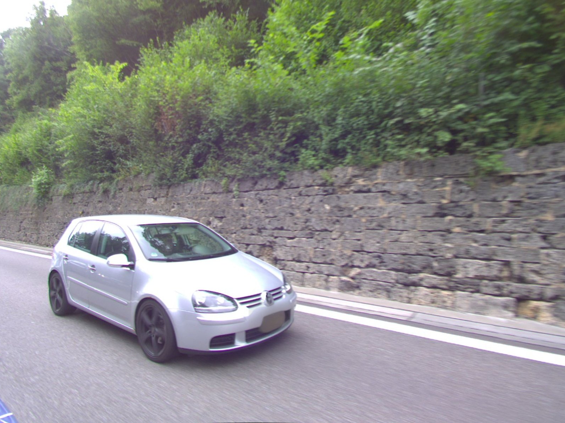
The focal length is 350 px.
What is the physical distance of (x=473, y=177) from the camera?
5.44m

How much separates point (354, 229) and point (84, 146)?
38.8 ft

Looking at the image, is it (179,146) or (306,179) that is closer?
(306,179)

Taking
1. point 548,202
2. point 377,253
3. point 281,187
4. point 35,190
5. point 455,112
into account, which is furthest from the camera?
point 35,190

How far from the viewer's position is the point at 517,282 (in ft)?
15.7

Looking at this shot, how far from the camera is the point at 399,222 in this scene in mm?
5845

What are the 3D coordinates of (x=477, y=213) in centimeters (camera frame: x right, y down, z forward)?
(275, 3, 521)

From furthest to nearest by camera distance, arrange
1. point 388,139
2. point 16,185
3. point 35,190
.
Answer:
point 16,185
point 35,190
point 388,139

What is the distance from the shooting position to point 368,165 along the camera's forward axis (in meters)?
6.48

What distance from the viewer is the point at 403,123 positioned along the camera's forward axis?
6466mm

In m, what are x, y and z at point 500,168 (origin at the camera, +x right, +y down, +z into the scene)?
(3.02, -0.59, 5.15)

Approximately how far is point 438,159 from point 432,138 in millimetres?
408

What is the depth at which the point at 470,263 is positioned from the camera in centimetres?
512

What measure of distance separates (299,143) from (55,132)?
14697 mm

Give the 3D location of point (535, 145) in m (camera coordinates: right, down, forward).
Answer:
(3.97, -1.01, 5.88)

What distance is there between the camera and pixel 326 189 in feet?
22.4

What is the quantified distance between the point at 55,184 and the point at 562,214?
18581 millimetres

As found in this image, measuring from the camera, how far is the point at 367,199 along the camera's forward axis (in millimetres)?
6306

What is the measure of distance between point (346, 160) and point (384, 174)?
1025mm

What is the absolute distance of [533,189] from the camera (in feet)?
16.2

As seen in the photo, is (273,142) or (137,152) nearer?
(273,142)

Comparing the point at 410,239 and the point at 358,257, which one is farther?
the point at 358,257

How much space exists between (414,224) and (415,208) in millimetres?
238
